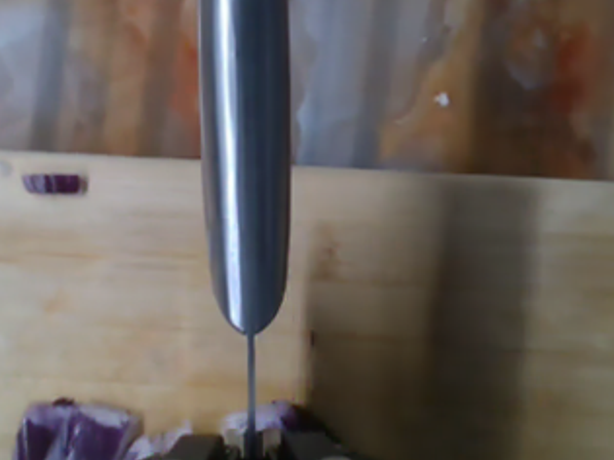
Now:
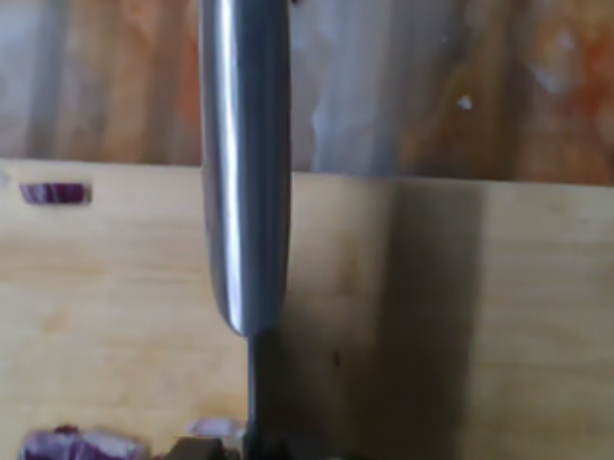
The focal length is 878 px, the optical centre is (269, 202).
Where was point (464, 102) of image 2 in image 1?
[442, 98]
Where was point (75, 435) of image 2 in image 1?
[72, 408]
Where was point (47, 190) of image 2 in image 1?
[47, 180]
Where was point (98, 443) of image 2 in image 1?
[94, 415]
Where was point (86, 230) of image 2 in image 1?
[83, 219]
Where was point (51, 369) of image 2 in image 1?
[51, 346]
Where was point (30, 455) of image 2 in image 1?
[31, 426]
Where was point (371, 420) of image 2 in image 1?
[347, 397]
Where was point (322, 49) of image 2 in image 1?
[308, 48]
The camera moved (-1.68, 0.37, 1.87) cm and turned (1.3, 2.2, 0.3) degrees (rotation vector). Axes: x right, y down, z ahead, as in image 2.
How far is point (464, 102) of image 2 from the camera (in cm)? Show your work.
Match in image 1: (442, 98)
Lens distortion: small
Corrected for the turn = (442, 98) rotated by (-1.3, -2.2, -0.3) degrees = (406, 118)
Parallax in x = 406 - 464 = -58 px
Pixels from centre = 406 - 269 = 137 px
Depth = (focal length * move right - pixels from centre * move ahead) / parallax = (878 * (-1.68) - 137 * 1.87) / (-58) = (-1475.04 - 256.19) / (-58) = -1731.23 / (-58) = 29.8 cm
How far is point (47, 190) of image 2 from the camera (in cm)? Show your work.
Match in image 1: (47, 180)
Lens distortion: small
Corrected for the turn = (47, 180) rotated by (-1.3, -2.2, -0.3) degrees = (11, 201)
Parallax in x = 11 - 47 = -36 px
Pixels from centre = 11 - 269 = -258 px
Depth = (focal length * move right - pixels from centre * move ahead) / parallax = (878 * (-1.68) - (-258) * 1.87) / (-36) = (-1475.04 - (-482.46)) / (-36) = -992.58 / (-36) = 27.6 cm
